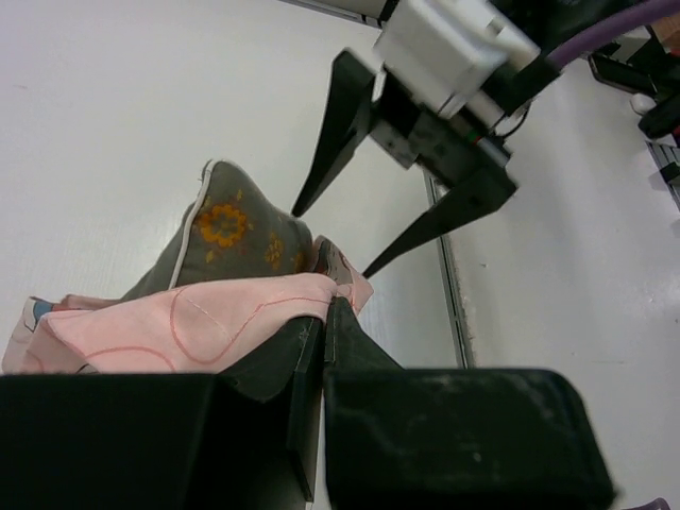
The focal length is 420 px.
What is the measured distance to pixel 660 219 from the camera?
2.353 feet

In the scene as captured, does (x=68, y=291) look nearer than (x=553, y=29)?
No

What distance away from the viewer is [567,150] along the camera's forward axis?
0.715 m

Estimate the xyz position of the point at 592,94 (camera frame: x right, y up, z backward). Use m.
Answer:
(0.504, 0.337, -0.828)

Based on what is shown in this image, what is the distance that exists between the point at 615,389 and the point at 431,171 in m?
0.454

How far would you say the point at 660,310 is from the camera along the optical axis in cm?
61.6

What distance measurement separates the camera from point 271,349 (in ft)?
0.311

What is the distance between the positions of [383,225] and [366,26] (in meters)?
0.382

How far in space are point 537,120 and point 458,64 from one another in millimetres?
675

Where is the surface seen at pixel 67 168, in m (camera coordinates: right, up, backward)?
(-0.278, 0.093, -0.415)

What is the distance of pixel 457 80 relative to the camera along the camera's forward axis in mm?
149

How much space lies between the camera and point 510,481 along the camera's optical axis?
0.096 feet

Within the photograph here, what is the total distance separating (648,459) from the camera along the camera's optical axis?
493 mm

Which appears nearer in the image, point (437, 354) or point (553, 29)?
point (553, 29)

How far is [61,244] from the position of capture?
382mm

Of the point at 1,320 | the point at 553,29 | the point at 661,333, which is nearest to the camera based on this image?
the point at 553,29

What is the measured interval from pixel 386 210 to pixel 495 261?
0.162 m
